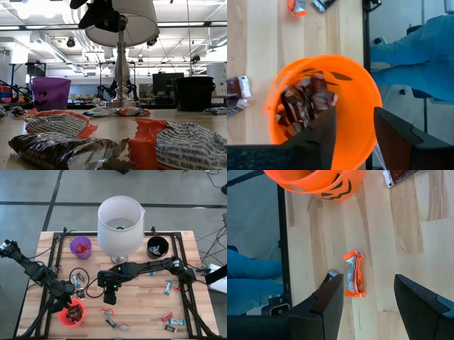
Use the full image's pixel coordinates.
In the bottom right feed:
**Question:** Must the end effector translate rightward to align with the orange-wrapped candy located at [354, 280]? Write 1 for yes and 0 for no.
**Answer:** 0

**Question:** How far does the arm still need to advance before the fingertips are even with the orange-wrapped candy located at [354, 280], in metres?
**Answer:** That'd be 0.141 meters.

